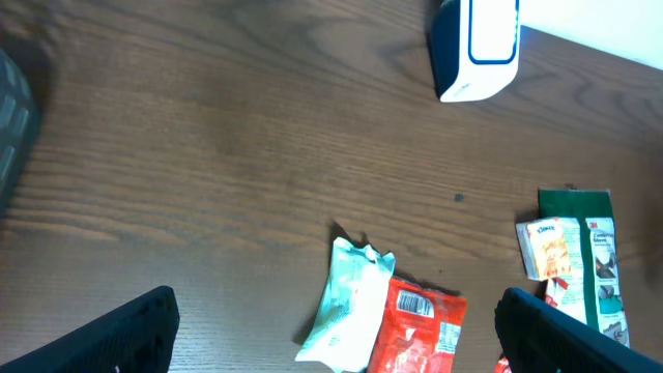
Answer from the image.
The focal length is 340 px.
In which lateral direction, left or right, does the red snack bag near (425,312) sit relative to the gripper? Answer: Right
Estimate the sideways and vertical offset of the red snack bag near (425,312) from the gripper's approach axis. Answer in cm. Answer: 9.9 cm right, then 21.1 cm down
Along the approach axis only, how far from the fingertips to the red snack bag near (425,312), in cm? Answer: 19.7 cm
